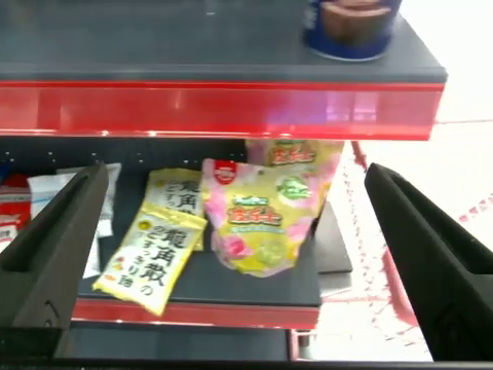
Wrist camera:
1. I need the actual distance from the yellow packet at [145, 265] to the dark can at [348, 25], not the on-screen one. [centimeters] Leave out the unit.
47.3
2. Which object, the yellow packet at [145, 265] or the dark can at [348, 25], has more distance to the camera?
yellow packet
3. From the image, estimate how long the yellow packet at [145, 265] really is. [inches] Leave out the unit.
7.2
